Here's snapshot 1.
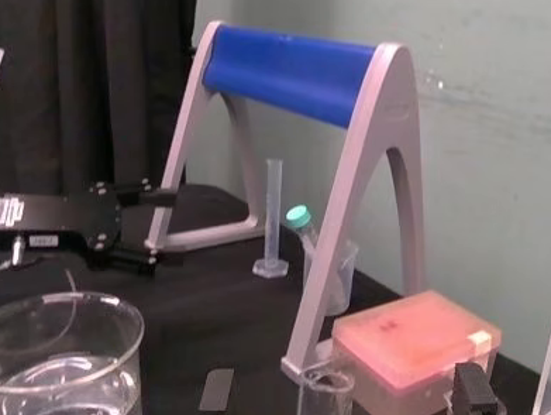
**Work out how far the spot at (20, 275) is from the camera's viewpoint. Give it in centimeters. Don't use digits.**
Sixty-two centimetres

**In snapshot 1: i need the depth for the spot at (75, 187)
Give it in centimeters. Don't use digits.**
One hundred fourteen centimetres

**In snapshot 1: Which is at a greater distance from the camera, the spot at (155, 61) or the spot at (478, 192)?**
The spot at (155, 61)

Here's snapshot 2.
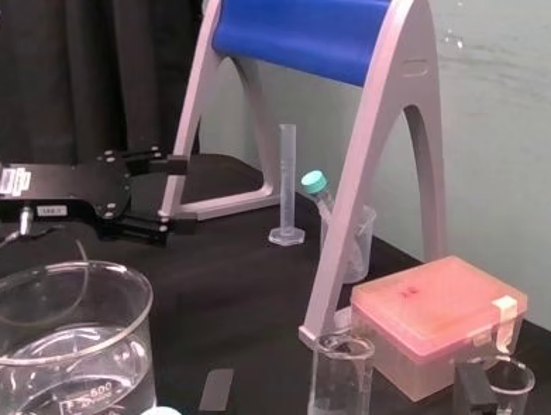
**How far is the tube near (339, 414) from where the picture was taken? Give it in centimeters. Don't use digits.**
Seventeen centimetres

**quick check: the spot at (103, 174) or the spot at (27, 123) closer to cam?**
The spot at (103, 174)

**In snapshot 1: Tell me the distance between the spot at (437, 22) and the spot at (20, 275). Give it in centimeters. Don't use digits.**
Sixty-seven centimetres

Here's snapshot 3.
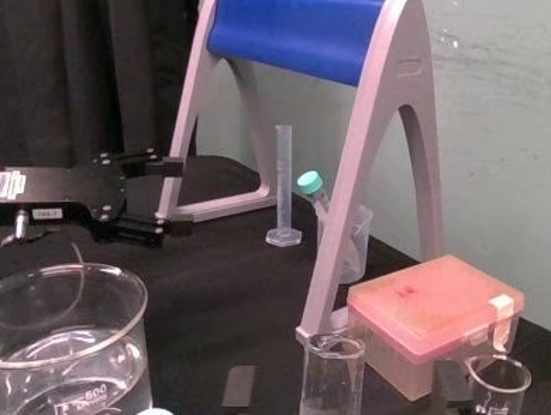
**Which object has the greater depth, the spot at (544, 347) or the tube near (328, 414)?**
The spot at (544, 347)

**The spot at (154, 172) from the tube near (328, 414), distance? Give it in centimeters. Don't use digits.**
Thirty-seven centimetres

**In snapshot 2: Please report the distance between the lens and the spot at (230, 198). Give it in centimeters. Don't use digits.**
Seventy-one centimetres

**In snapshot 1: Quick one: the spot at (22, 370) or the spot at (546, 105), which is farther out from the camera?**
The spot at (546, 105)

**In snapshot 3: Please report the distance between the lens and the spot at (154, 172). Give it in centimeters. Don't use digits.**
Fifty-one centimetres

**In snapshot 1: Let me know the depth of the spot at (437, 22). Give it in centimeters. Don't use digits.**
Eighty-three centimetres

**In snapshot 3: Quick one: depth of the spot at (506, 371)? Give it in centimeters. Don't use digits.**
Thirty-seven centimetres

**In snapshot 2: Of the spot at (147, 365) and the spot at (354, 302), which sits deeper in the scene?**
The spot at (354, 302)

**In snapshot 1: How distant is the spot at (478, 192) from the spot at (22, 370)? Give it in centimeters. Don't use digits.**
Sixty-seven centimetres

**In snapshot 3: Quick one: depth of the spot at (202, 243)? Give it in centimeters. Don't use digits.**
Sixty-three centimetres

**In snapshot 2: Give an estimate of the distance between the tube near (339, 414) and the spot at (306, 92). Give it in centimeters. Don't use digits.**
One hundred six centimetres

